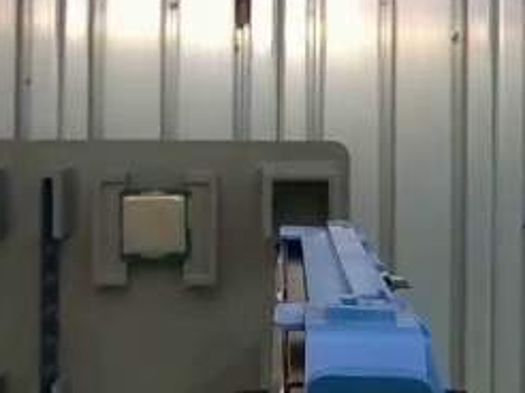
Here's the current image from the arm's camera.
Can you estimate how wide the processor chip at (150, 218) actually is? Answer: About 0.033 meters
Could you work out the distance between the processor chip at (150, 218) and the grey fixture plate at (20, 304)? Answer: About 0.085 meters
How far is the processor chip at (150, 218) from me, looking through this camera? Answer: About 0.441 meters
